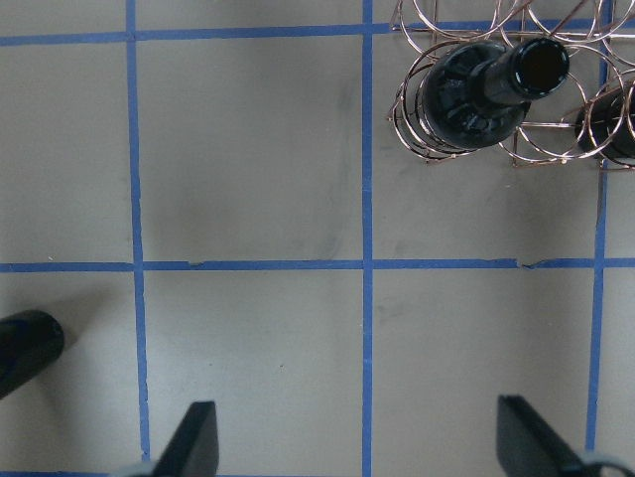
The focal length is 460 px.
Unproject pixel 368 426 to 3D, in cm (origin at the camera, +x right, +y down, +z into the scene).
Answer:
(4.9, 20.6, 49.4)

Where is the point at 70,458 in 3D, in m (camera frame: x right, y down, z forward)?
(-0.283, 0.250, 0.511)

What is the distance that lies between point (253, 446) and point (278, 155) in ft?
1.036

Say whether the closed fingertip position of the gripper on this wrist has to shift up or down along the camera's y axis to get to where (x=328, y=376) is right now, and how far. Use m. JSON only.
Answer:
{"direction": "down", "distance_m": 0.090}

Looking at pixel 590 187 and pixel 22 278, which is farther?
pixel 22 278

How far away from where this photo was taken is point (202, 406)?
0.138m

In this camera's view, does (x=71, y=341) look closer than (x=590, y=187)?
No

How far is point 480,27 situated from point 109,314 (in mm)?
487

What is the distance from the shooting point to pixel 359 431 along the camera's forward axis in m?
0.495

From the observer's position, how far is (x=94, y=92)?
0.475 metres

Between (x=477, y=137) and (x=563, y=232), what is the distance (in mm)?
225

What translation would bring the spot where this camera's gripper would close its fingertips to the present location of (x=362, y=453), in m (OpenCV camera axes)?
(0.032, 0.176, 0.337)

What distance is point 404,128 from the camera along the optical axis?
0.462m

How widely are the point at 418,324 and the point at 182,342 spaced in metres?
0.253

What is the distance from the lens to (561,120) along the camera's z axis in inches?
17.90

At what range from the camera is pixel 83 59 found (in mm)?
473

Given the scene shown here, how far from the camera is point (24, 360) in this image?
0.430 meters

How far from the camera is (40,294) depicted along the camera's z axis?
49.6cm

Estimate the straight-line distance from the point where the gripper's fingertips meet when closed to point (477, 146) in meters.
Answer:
0.218

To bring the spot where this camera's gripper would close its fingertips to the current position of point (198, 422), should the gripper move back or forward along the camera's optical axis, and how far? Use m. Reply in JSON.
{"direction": "back", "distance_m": 0.032}

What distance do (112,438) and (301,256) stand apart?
0.963 ft

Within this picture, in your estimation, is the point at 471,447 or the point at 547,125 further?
the point at 471,447

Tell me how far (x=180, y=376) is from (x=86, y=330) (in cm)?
11.3

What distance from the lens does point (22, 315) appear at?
47.6cm

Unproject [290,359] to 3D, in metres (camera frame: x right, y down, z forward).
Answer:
(-0.036, 0.132, 0.491)
